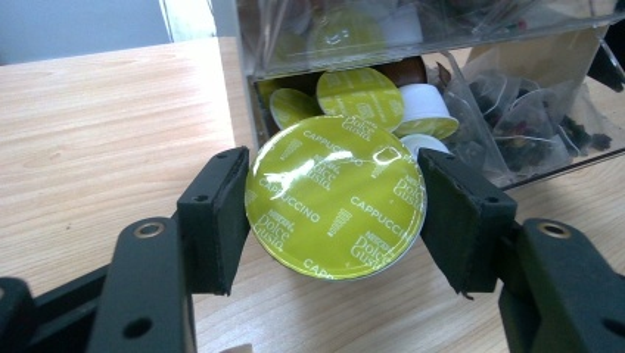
I want to know how far the green-lidded cappuccino capsule seen at (335, 194) is from the camera.
Answer: The green-lidded cappuccino capsule seen at (335, 194) sits about 8.6 centimeters away.
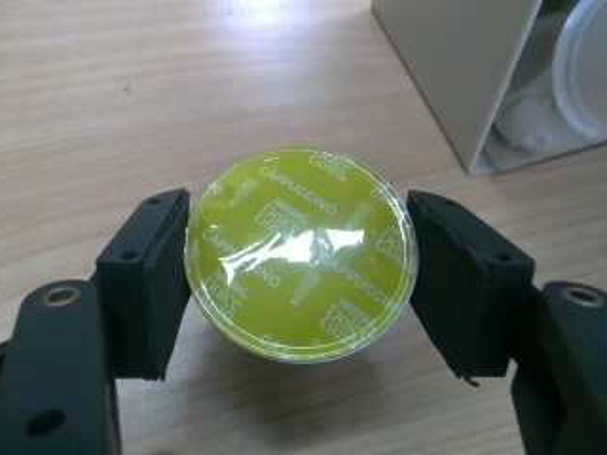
I want to know how far point (340, 433) is from the camera.
Answer: Point (340, 433) sits about 12.2 centimeters away.
